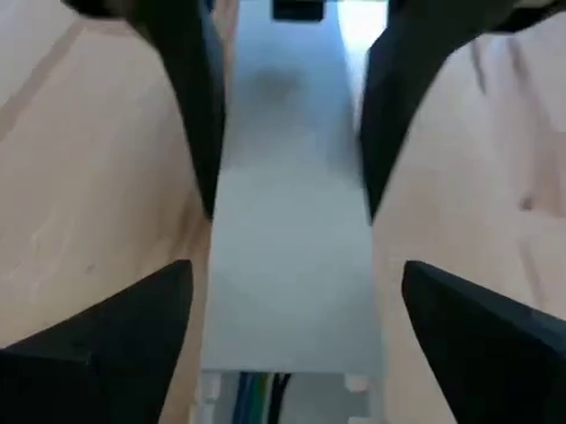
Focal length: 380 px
### Order the point at (407, 86) and the point at (30, 300) by distance to the camera: which is closest? Answer in a sentence.
Comparing the point at (407, 86) and the point at (30, 300), the smaller distance from the camera belongs to the point at (407, 86).

### i need the depth for the point at (160, 396)
Measure in inches. Answer in a sentence.
The distance from the camera to the point at (160, 396) is 3.3 inches.

### Checking: how far is the point at (96, 242) from my camera right now? Measure in inches. Answer in a sentence.
The distance from the camera to the point at (96, 242) is 6.3 inches.

### Quick check: how far is the point at (379, 120) from the point at (160, 396)? Measure in inches. Answer in a sentence.
Going straight from the point at (379, 120) to the point at (160, 396) covers 3.9 inches.

### how much deeper in the frame is the point at (110, 207) than the point at (379, 120)
Measure in inches. Answer in a sentence.
Seen from the camera, the point at (110, 207) lies further off than the point at (379, 120) by about 1.8 inches.

